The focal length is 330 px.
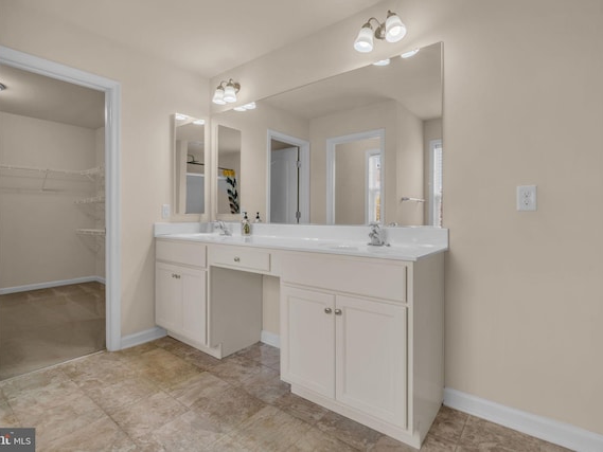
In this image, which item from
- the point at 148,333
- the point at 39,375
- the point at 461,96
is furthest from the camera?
the point at 148,333

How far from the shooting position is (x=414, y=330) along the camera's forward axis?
1.40 meters

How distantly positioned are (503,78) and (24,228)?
5430 mm

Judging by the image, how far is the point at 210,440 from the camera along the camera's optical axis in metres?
1.49

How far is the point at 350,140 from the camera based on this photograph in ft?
7.02

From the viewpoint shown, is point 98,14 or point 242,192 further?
point 242,192

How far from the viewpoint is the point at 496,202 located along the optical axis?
1616 millimetres

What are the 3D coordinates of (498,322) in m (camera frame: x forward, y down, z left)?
(1.62, 0.48, -0.97)

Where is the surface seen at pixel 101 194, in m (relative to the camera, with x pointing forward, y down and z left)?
(4.64, -0.45, 2.83)

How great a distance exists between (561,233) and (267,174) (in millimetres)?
1859

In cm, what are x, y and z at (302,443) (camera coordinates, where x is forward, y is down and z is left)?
(148, 98, 0)

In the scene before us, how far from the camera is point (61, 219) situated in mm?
4650

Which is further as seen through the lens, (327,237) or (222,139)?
(222,139)

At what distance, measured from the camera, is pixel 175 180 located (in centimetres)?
280

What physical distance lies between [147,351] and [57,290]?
2.85 meters

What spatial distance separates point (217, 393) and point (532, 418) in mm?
1601

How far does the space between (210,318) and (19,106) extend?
3743mm

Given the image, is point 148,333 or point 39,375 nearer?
point 39,375

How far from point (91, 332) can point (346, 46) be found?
3056 millimetres

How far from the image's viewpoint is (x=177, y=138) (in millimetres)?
2791

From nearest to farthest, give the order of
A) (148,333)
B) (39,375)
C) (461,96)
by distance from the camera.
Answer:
(461,96) → (39,375) → (148,333)

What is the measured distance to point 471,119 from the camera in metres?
1.68

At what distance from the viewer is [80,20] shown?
85.3 inches
